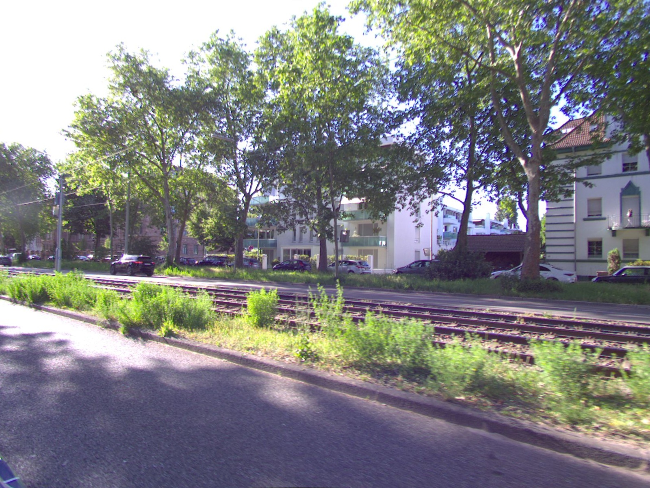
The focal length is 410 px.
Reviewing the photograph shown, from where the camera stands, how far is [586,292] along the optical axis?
17005mm

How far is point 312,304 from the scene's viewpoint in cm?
1232

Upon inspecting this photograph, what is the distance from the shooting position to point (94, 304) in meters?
9.22

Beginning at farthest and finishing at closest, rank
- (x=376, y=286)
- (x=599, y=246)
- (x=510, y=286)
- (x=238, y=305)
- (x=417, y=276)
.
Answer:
(x=599, y=246) > (x=417, y=276) > (x=376, y=286) > (x=510, y=286) > (x=238, y=305)

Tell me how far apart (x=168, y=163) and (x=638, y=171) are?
38.8m

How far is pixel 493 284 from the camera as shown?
63.8ft

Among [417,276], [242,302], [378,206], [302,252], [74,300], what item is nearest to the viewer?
[74,300]

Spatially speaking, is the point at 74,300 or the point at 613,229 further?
the point at 613,229

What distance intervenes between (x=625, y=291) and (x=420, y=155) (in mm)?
16050

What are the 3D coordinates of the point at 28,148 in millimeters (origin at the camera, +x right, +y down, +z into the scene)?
(-45928, -14355, 60000)

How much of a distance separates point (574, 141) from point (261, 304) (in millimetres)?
34173

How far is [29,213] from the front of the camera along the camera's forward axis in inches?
2191

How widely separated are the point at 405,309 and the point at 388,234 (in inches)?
1321

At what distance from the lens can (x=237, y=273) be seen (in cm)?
3054

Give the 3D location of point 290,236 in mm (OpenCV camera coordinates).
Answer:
(-4621, -948, 53841)

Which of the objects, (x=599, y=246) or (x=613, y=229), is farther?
(x=599, y=246)

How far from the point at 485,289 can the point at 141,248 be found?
37.7 meters

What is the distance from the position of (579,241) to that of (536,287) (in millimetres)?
21217

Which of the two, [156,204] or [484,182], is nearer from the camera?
[484,182]

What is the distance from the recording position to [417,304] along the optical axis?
12.9 metres

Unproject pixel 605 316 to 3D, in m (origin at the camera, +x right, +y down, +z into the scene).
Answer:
(6.85, 1.73, 10.36)

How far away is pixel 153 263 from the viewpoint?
1210 inches

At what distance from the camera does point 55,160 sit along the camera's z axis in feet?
191
